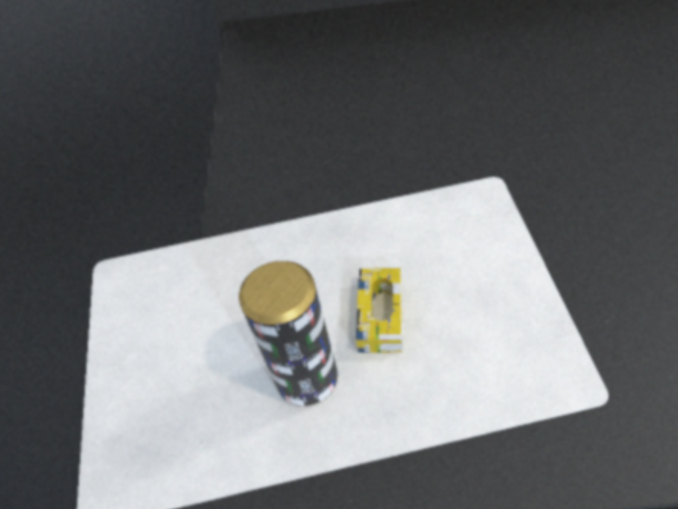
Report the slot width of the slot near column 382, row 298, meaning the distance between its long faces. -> 1.9 centimetres.
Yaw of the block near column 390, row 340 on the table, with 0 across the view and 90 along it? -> 87 degrees.
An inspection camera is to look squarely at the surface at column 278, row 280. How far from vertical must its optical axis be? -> 0 degrees.
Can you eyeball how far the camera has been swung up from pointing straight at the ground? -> 39 degrees.
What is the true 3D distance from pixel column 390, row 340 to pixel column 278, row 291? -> 13.5 centimetres.
